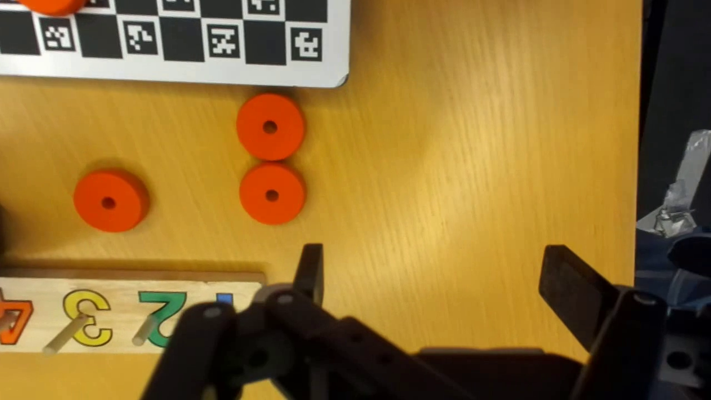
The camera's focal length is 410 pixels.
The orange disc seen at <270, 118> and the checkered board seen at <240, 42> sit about 3.9 cm from each other.
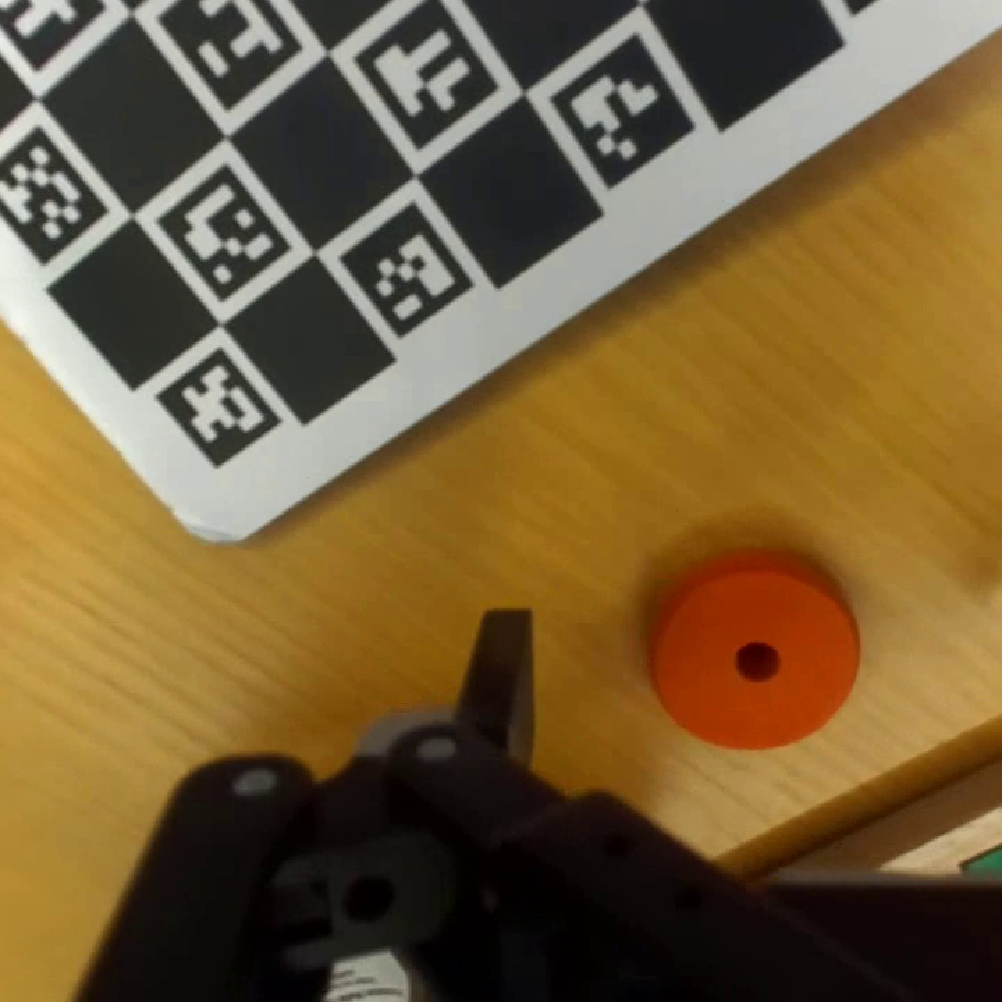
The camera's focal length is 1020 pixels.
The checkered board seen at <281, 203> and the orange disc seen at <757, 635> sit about 10.3 cm from each other.
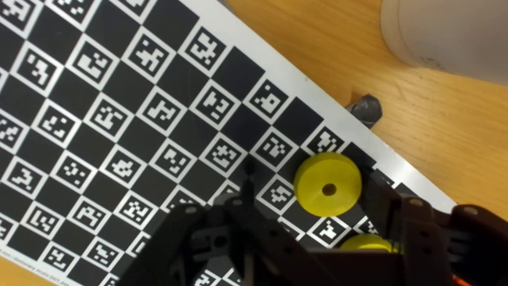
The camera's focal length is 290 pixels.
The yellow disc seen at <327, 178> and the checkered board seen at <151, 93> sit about 10.3 cm from each other.
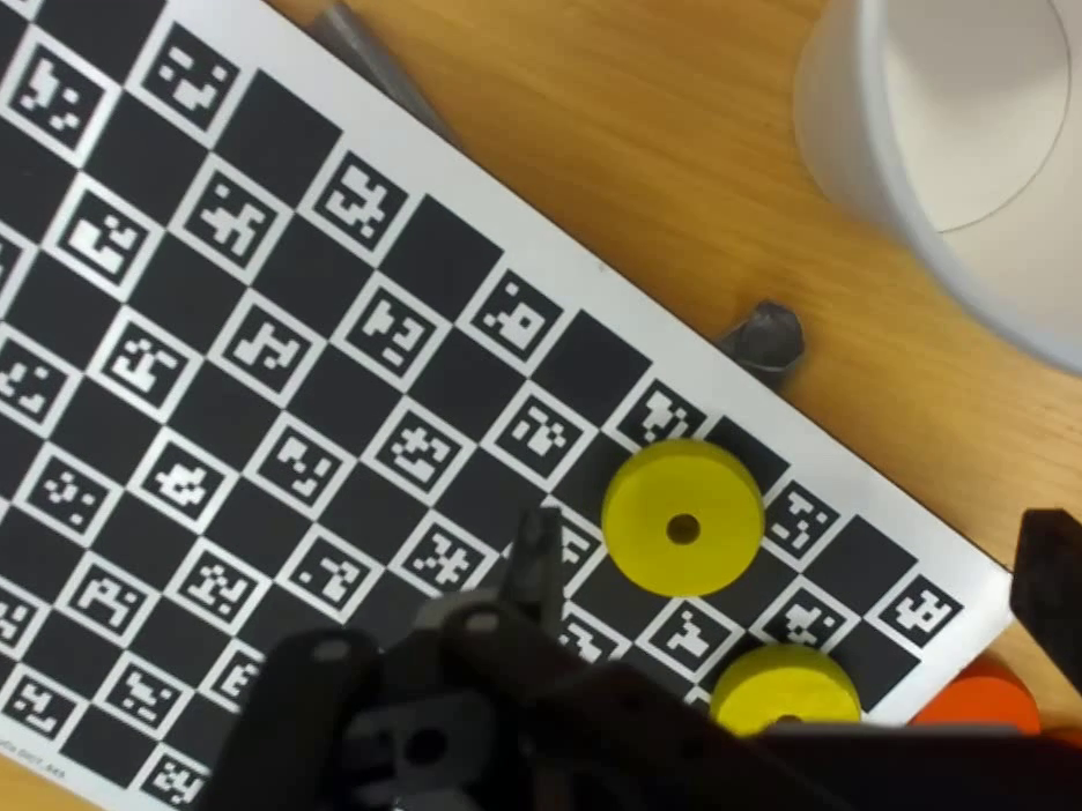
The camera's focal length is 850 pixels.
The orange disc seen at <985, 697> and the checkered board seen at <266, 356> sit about 19.8 cm from each other.
